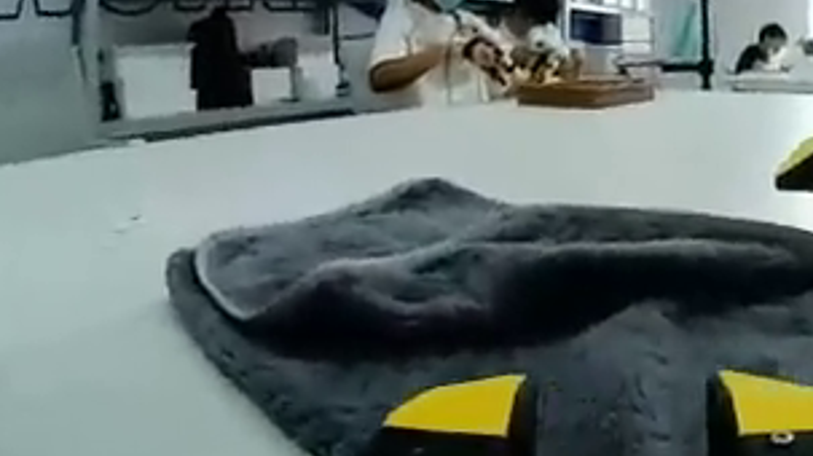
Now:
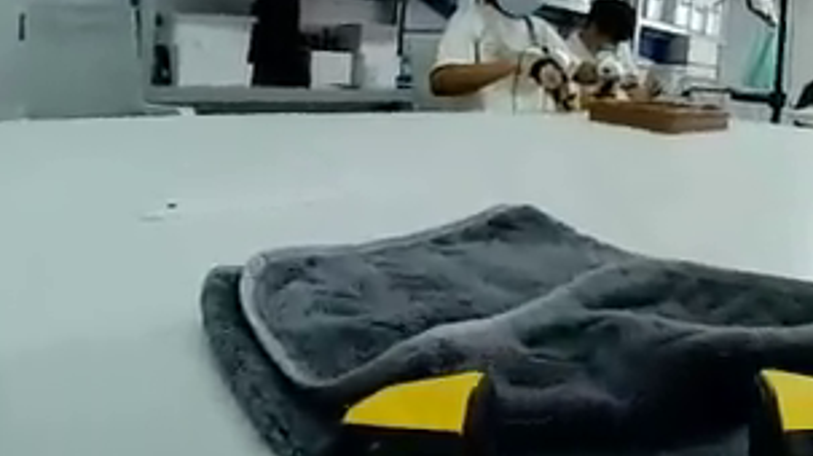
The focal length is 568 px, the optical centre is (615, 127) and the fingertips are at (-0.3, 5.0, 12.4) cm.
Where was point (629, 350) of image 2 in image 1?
[491, 268]
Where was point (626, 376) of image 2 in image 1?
[490, 288]
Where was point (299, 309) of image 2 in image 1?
[243, 274]
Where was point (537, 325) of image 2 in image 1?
[425, 259]
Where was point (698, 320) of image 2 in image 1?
[556, 243]
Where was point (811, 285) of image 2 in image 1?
[670, 214]
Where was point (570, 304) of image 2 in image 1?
[457, 244]
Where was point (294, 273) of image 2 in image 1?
[239, 249]
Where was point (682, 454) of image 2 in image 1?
[533, 349]
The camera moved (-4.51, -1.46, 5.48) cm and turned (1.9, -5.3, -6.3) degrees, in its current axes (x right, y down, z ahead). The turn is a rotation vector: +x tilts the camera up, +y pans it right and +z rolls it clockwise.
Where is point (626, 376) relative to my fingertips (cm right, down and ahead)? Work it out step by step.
In image 1: (490, 288)
Lens distortion: too large to triangulate
Depth ≈ 18.7 cm
Right of the camera ≈ 0.4 cm
Down from the camera ≈ 8.8 cm
From the fingertips = (right, down, depth) - fingertips = (0.4, 8.8, 18.7) - (-0.3, 5.0, 12.4) = (0.7, 3.8, 6.3) cm
Is that point where the fingertips would close? no
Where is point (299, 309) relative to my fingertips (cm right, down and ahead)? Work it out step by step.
In image 1: (243, 274)
Lens distortion: too large to triangulate
Depth ≈ 22.2 cm
Right of the camera ≈ -14.5 cm
Down from the camera ≈ 8.4 cm
From the fingertips = (right, down, depth) - fingertips = (-14.5, 8.4, 22.2) - (-0.3, 5.0, 12.4) = (-14.2, 3.4, 9.8) cm
Is that point where the fingertips would close? no
